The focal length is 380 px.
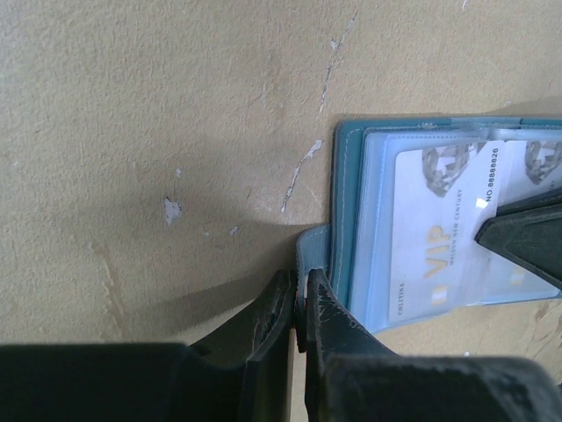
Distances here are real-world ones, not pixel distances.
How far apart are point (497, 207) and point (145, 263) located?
0.155m

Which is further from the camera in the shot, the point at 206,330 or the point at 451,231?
the point at 451,231

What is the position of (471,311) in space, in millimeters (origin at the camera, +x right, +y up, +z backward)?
(117, -62, -219)

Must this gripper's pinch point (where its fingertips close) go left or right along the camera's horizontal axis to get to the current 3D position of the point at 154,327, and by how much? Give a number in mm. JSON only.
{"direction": "left", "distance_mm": 52}

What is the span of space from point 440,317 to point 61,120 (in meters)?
0.200

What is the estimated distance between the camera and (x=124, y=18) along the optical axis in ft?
0.343

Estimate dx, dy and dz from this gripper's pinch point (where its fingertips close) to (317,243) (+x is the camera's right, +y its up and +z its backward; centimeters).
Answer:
(0.6, 1.3, -0.3)

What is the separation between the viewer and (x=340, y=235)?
0.150 meters

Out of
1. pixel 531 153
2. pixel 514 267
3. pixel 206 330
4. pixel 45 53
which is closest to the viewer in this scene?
pixel 45 53

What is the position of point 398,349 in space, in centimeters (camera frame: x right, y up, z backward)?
(6.5, -7.6, -20.1)

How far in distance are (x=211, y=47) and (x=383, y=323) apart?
0.137m

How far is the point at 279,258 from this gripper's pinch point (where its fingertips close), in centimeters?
1.2

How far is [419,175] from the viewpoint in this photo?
5.92 inches

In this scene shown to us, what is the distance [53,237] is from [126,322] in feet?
0.121

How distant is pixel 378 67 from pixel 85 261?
0.392 feet

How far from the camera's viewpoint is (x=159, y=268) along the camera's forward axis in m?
0.131

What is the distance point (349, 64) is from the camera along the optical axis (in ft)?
0.441

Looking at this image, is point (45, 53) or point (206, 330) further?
point (206, 330)

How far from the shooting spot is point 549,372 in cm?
30.1

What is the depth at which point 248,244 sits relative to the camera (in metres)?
0.142

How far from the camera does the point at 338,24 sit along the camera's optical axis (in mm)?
128

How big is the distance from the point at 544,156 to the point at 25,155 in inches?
8.06

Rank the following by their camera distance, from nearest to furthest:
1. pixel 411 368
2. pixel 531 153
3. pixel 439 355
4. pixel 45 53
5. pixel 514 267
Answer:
pixel 411 368 < pixel 45 53 < pixel 531 153 < pixel 514 267 < pixel 439 355

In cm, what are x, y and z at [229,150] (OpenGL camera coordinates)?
(-1.7, 2.0, -12.7)

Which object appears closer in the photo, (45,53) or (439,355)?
(45,53)

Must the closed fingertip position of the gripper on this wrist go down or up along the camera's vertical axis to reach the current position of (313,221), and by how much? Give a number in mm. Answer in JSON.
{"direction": "up", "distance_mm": 22}

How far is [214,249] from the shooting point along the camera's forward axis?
13.7cm
